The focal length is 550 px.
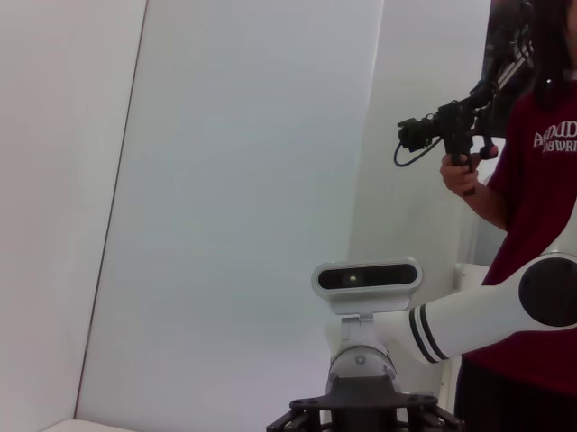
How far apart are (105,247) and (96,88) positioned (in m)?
0.245

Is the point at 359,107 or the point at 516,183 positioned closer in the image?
the point at 359,107

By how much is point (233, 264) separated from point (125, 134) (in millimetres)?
272

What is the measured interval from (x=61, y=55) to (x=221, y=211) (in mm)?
312

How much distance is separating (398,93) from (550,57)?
85.4cm

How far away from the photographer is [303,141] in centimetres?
86.4

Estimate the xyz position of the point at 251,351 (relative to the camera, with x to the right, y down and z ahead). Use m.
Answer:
(-0.047, 0.204, 0.839)

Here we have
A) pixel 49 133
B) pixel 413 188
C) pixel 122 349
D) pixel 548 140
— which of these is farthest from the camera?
pixel 413 188

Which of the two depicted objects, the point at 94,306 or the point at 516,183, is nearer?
the point at 94,306

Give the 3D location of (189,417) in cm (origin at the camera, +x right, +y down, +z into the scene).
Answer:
(-14.1, 30.2, 83.9)

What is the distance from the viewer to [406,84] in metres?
1.893

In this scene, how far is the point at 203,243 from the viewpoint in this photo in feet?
2.816

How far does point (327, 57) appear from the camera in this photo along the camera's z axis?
0.875 meters

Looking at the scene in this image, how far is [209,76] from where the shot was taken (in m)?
0.886

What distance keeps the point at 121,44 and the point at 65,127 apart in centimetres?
19.5

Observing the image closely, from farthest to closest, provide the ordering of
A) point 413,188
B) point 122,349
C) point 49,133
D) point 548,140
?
point 413,188 > point 548,140 > point 122,349 > point 49,133

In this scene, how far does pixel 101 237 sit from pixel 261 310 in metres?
0.272

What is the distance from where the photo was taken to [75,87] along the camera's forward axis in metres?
0.739

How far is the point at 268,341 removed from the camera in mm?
839

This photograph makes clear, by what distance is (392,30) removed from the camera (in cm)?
192.5

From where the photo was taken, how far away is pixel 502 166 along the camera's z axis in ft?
3.749

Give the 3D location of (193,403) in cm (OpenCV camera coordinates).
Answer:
(-13.5, 28.2, 84.0)

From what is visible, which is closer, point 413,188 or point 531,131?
point 531,131
